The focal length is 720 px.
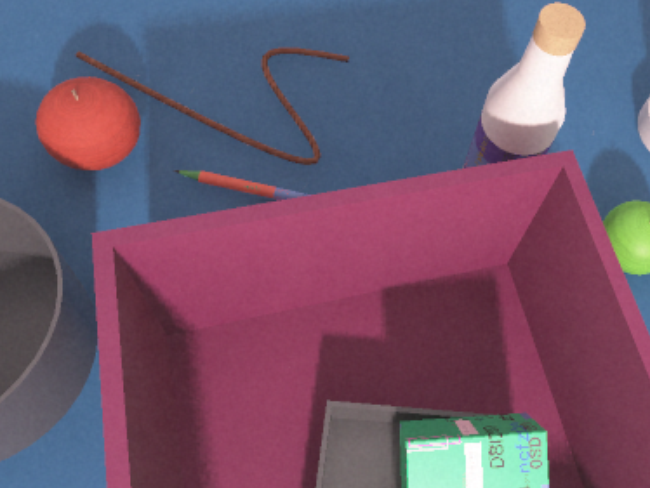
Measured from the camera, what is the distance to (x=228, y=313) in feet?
1.866

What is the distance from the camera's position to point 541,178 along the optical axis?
0.464m

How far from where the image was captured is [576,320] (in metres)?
0.484

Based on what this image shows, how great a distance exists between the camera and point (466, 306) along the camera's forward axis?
0.591 metres

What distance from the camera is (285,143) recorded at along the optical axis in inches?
25.91

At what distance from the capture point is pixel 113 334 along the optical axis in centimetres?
41.0

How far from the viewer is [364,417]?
0.544 m

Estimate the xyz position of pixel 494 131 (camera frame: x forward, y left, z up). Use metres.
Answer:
(0.514, -0.125, 0.083)

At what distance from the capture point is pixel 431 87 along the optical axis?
26.97 inches

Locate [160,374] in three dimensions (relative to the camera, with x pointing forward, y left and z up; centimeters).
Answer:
(52.3, 10.8, -8.7)

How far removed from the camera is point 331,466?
1.771 ft
